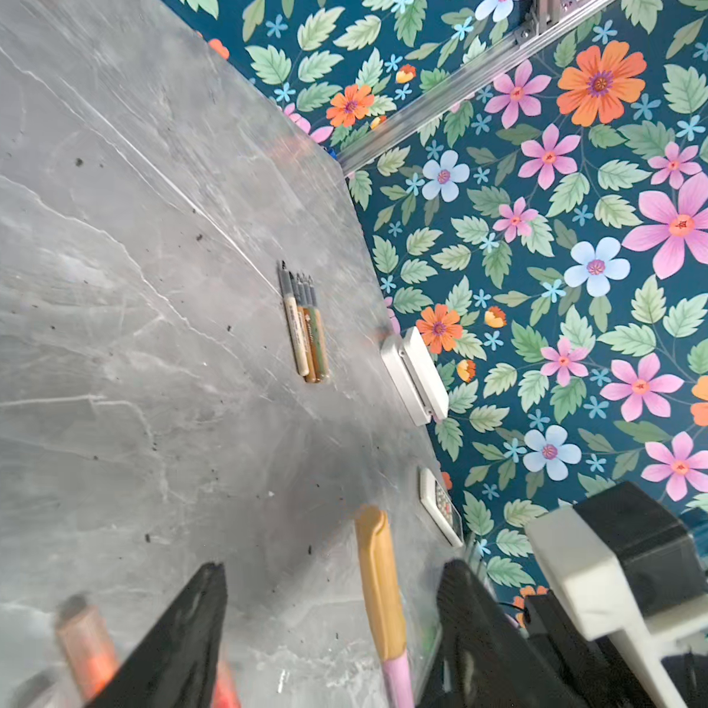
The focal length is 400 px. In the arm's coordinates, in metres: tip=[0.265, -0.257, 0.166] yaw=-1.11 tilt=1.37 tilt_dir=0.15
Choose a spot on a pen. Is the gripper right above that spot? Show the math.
Pen: pixel (283, 274)
Where the gripper would land: (8, 654)
Error right in the picture ≈ 0.102 m
Error up in the picture ≈ 0.331 m
Picture right, in the arm's axes = (cos(yaw), sin(yaw)) = (cos(-1.11), sin(-1.11)) = (0.445, -0.896)
Picture up, in the arm's axes = (-sin(yaw), cos(yaw)) = (0.896, 0.445)
Move = error right × picture right + error up × picture up = 0.102 × (0.445, -0.896) + 0.331 × (0.896, 0.445) = (0.342, 0.056) m
New position = tip + move = (0.265, -0.257) + (0.342, 0.056) = (0.607, -0.201) m
Length of the move = √(0.342² + 0.056²) = 0.347 m
Lined up (within 0.02 m)? 0.347 ≥ 0.02, so no
